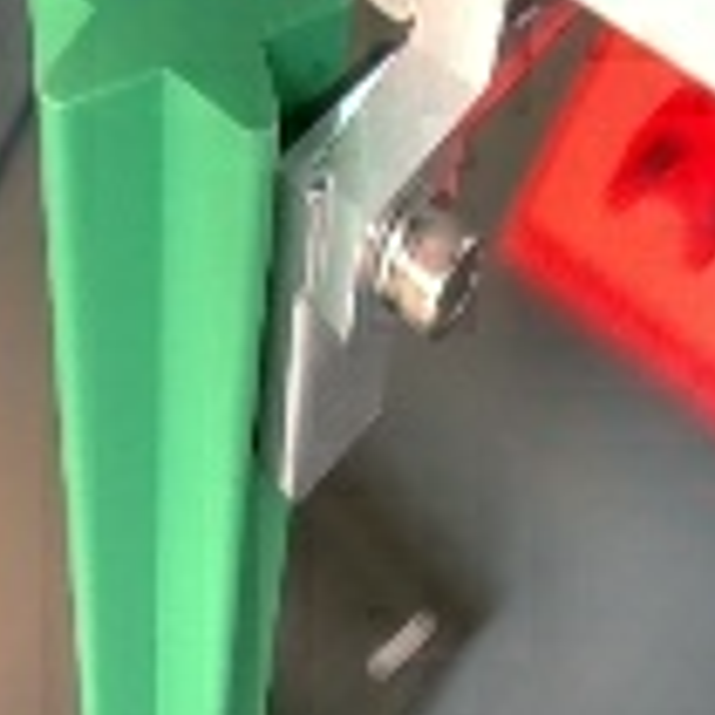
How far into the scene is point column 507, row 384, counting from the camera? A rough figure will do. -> 466 mm from the camera.
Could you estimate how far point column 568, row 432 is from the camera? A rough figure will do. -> About 460 mm.
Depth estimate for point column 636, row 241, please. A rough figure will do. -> It's 412 mm away.
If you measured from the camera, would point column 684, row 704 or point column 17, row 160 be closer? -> The nearer one is point column 684, row 704.
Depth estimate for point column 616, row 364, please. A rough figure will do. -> About 459 mm from the camera.
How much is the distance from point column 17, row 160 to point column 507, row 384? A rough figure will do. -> Approximately 249 mm.
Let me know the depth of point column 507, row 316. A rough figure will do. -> Its depth is about 468 mm.
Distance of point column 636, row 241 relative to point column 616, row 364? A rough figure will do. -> It comes to 58 mm.
